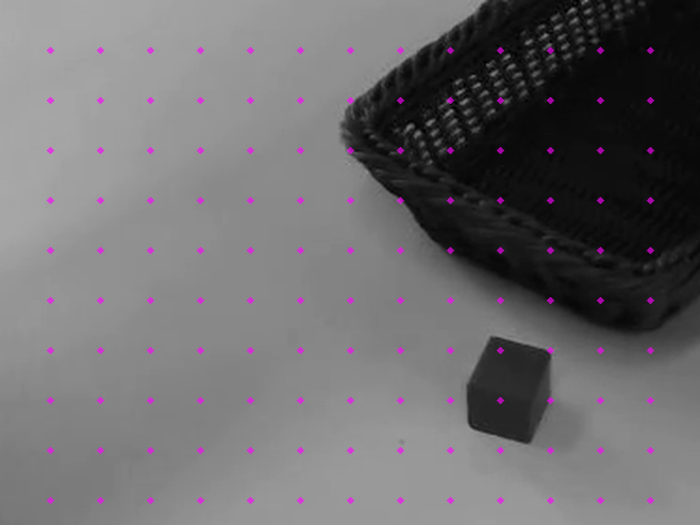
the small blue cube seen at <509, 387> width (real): 4 cm
